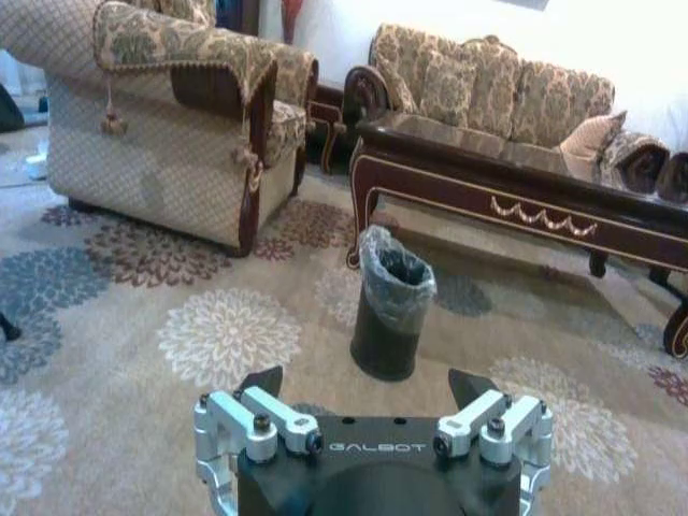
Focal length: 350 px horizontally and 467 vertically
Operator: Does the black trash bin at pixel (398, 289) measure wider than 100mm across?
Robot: Yes.
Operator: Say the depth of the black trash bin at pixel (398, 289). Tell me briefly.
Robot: 1043mm or so.
